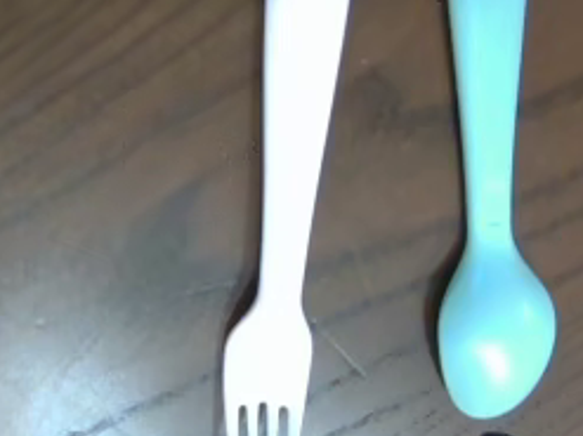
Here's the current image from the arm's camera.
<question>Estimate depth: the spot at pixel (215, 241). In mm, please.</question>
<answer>Close to 218 millimeters.</answer>
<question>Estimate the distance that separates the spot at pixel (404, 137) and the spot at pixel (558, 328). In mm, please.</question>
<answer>Roughly 76 millimeters.</answer>
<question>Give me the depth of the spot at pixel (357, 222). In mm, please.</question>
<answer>The camera is 227 millimeters from the spot at pixel (357, 222).</answer>
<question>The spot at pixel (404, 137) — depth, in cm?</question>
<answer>Its depth is about 22.4 centimeters.</answer>
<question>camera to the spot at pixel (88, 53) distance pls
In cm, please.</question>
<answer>19.7 centimeters from the camera.</answer>
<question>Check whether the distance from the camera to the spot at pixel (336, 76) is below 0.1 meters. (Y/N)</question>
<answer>N</answer>
